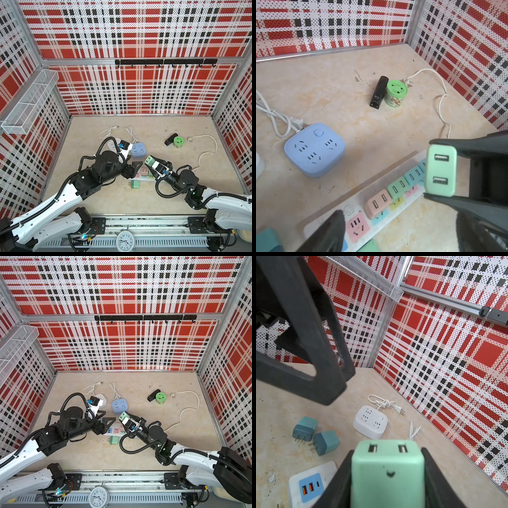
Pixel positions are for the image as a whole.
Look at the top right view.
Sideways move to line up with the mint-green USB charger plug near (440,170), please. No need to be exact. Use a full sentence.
The lateral offset of the mint-green USB charger plug near (440,170) from the gripper fingertips is 35 mm to the right.
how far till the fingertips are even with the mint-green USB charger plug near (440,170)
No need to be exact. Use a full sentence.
Along the gripper's pointing direction, the mint-green USB charger plug near (440,170) lies ahead of the fingertips by 41 mm.
